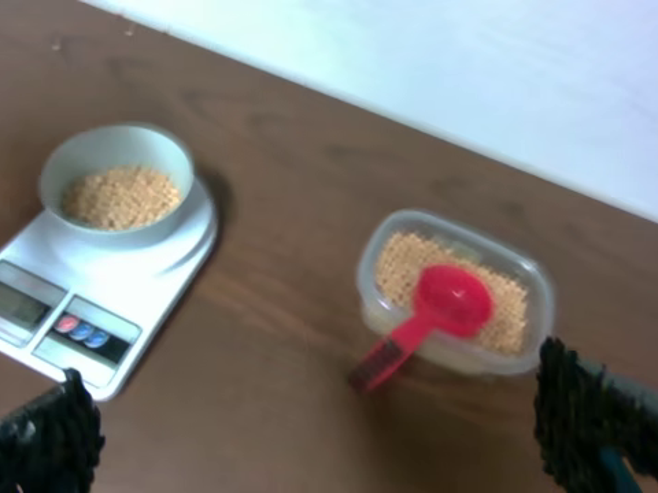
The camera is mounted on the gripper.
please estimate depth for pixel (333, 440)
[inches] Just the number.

14.0

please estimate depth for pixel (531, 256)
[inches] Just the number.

20.2

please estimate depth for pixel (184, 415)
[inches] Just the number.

13.4

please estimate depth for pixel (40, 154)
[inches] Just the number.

17.8

